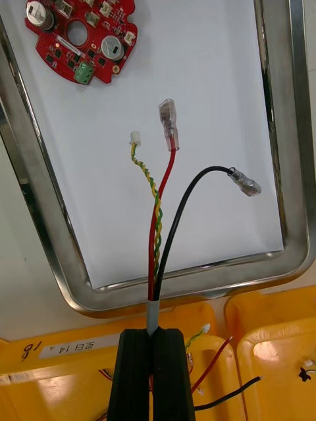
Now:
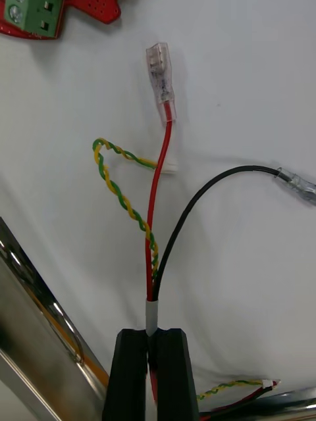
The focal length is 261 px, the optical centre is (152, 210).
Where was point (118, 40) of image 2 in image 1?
[109, 89]
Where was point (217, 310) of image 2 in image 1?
[138, 213]
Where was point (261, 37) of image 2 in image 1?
[159, 96]
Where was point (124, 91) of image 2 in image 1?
[108, 107]
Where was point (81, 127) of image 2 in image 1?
[90, 117]
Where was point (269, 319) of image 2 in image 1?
[162, 221]
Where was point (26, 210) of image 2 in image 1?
[58, 150]
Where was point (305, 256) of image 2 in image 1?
[177, 188]
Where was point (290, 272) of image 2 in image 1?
[171, 196]
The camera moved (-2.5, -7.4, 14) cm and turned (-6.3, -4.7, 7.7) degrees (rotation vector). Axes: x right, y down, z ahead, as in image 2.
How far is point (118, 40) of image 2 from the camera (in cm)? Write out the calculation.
Same point in image 1: (109, 89)
Lens distortion: small
Without the rotation = (109, 89) rotated by (6.3, 4.7, -7.7) degrees = (110, 60)
Shift in y = 60 - 40 = 20 px
Pixels from centre = 60 - 210 = -150 px
Depth = (focal length * move down - pixels from centre * move ahead) / shift = (261 * (-7.4) - (-150) * 14) / 20 = (-1931.4 - (-2100)) / 20 = 168.6 / 20 = 8.4 cm
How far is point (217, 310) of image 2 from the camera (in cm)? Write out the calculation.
Same point in image 1: (138, 213)
Lens distortion: small
Without the rotation = (138, 213) rotated by (6.3, 4.7, -7.7) degrees = (158, 185)
Shift in y = 185 - 310 = -125 px
Pixels from centre = 185 - 210 = -25 px
Depth = (focal length * move down - pixels from centre * move ahead) / shift = (261 * (-7.4) - (-25) * 14) / (-125) = (-1931.4 - (-350)) / (-125) = -1581.4 / (-125) = 12.7 cm
